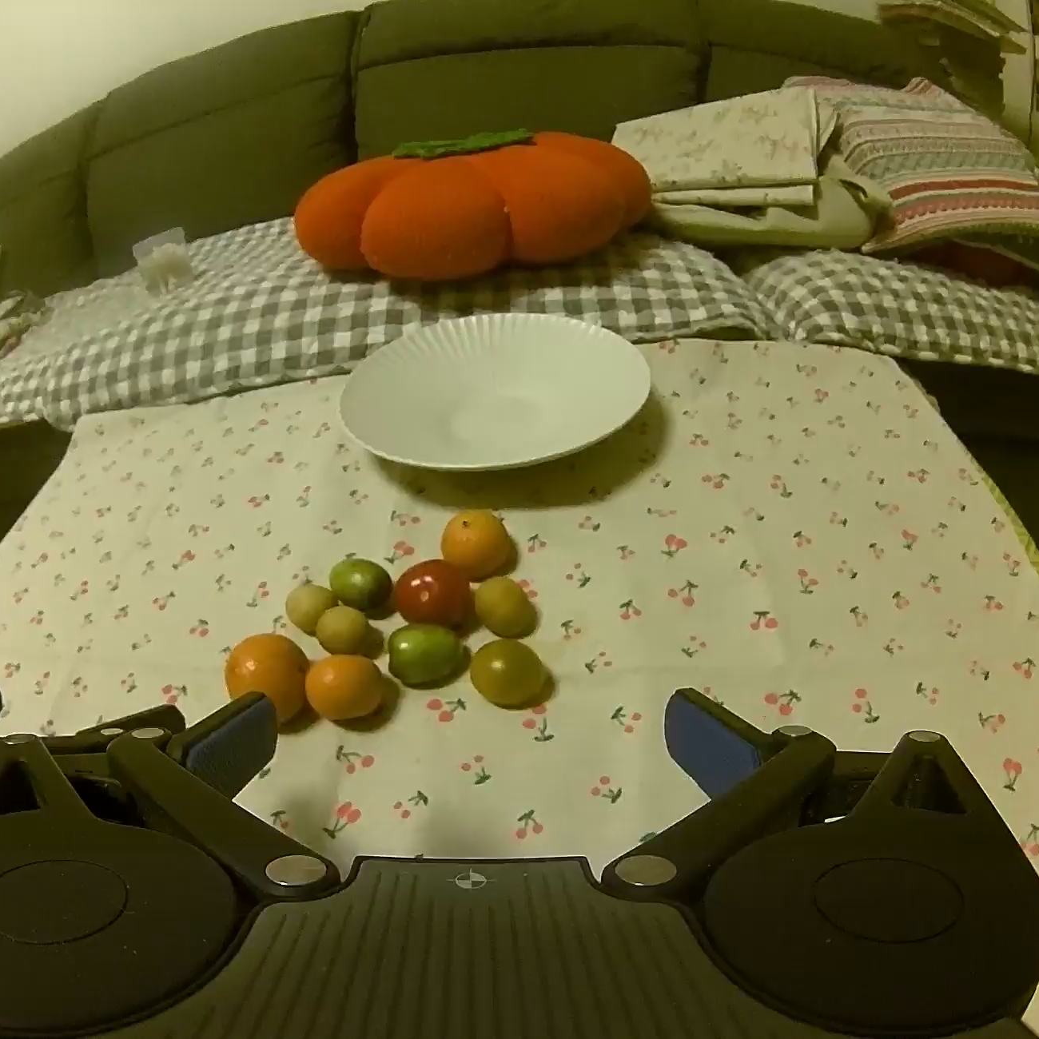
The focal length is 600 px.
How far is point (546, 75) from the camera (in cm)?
71.6
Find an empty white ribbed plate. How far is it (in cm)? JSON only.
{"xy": [496, 400], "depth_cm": 43.7}
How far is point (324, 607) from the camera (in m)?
0.29
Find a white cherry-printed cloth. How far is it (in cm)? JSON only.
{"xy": [792, 560], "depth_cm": 29.2}
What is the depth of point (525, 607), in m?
0.28
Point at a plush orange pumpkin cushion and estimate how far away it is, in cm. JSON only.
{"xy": [472, 205], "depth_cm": 43.1}
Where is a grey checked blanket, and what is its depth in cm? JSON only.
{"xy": [232, 320], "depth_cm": 51.0}
